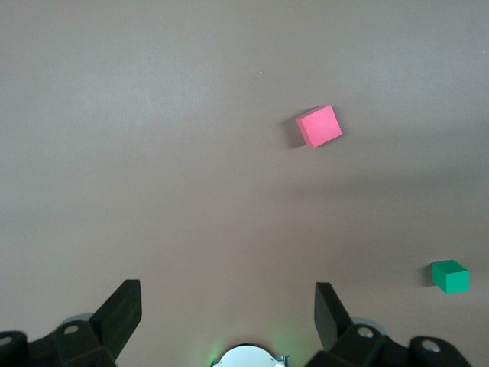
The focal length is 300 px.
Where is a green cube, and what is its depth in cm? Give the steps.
Position in the image: (451, 275)
Opposite edges: (450, 260), (450, 293)
Apparent size = 293 - 260 = 33 px
Actual size ~ 7.3 cm
Distance = focal length * actual size / apparent size = 300 * 7.3 / 33 = 66.4 cm
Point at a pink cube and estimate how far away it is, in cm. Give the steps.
Position in the image: (319, 128)
Opposite edges: (302, 133), (335, 118)
Apparent size = sqrt((335 - 302)**2 + (133 - 118)**2) = 36 px
Actual size ~ 6.4 cm
Distance = focal length * actual size / apparent size = 300 * 6.4 / 36 = 53.3 cm
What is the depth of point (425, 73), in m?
0.58
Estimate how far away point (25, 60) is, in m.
0.57
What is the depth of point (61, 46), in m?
0.56
